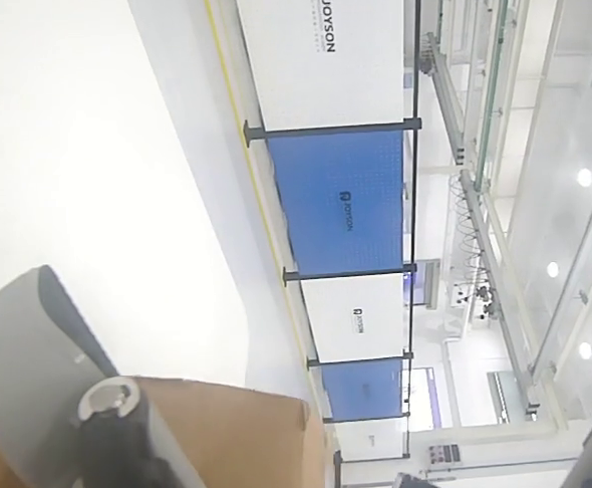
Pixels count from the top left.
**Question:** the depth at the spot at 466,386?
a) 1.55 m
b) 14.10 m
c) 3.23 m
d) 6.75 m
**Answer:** d

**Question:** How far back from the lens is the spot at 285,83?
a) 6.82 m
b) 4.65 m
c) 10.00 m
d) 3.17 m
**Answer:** d

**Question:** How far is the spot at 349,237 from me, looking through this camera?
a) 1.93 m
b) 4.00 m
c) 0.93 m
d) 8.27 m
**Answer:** b

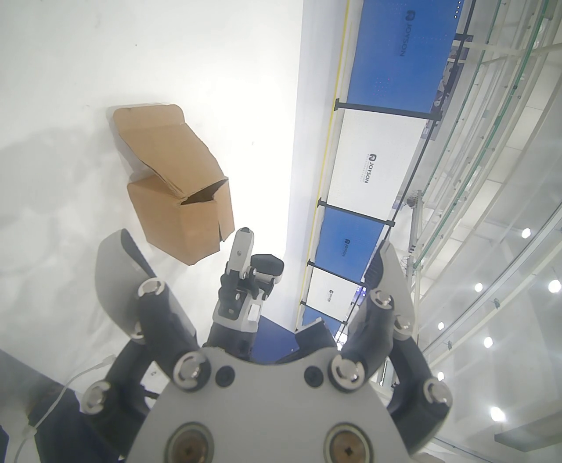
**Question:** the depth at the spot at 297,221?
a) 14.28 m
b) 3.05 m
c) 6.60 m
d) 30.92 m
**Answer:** b

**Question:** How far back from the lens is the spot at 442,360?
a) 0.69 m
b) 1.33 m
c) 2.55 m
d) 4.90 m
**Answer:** d

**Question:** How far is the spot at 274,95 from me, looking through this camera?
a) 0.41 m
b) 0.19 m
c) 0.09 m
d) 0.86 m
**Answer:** a

